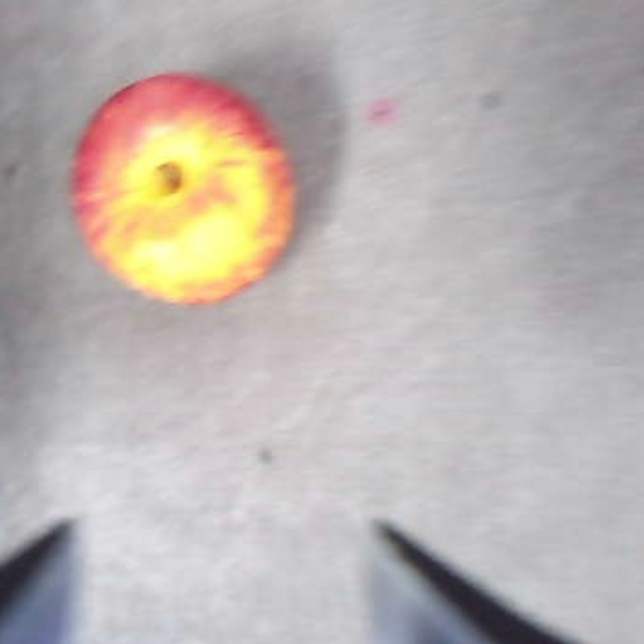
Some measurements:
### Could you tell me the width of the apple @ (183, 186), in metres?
0.071 m

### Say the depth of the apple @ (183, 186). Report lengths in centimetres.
26.0 cm

